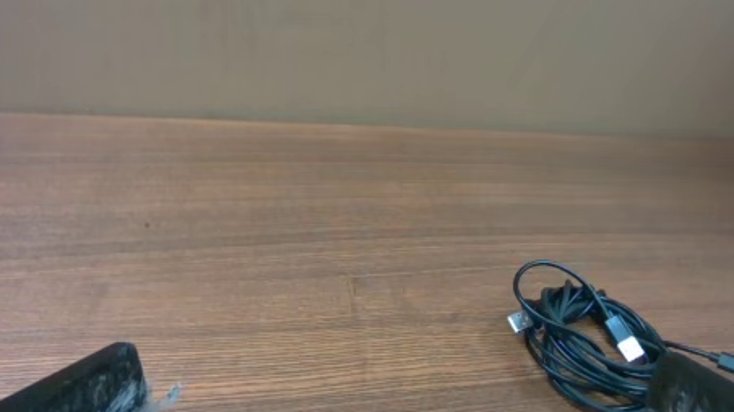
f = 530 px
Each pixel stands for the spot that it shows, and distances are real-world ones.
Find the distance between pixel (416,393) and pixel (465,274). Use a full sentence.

Measured point to point, pixel (416,393) and pixel (465,274) are 12.1 cm apart.

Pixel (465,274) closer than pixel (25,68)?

yes

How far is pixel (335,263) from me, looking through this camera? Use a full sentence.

Relative to the camera, pixel (335,263) sits at a depth of 40.3 cm.

